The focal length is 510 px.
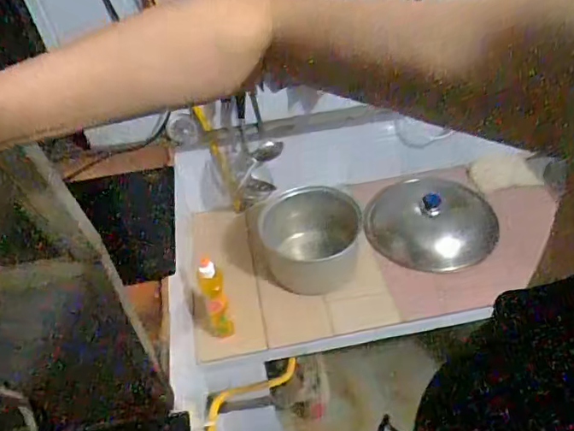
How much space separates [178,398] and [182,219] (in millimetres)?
428

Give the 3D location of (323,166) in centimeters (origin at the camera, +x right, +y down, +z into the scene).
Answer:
(9.2, -12.4, 128.5)

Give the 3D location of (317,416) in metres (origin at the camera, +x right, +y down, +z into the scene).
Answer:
(0.095, 0.629, 1.599)

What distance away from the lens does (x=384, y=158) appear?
1.313m

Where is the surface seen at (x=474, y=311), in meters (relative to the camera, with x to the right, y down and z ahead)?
(0.411, 0.211, 1.116)

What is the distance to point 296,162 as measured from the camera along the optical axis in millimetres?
1253

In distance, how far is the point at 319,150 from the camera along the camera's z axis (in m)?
1.245

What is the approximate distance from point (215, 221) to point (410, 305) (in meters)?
0.520

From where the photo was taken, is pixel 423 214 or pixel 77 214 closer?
pixel 77 214

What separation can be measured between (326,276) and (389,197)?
251 millimetres

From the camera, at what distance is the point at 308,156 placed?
1.247 meters

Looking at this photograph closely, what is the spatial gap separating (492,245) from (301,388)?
0.595m

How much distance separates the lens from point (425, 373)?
167.5 cm

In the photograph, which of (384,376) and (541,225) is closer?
(541,225)

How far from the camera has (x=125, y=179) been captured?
0.938 metres

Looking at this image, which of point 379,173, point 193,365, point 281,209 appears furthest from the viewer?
point 379,173

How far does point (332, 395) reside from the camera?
5.226 ft

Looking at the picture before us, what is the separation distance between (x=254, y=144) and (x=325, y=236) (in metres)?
0.277

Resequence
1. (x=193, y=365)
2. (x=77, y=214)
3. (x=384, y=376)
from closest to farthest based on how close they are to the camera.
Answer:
(x=77, y=214) < (x=193, y=365) < (x=384, y=376)

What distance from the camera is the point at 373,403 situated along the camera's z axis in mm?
1655

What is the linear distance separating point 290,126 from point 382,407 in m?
1.027

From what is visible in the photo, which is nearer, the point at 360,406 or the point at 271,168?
the point at 271,168

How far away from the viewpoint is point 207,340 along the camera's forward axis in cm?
111.5
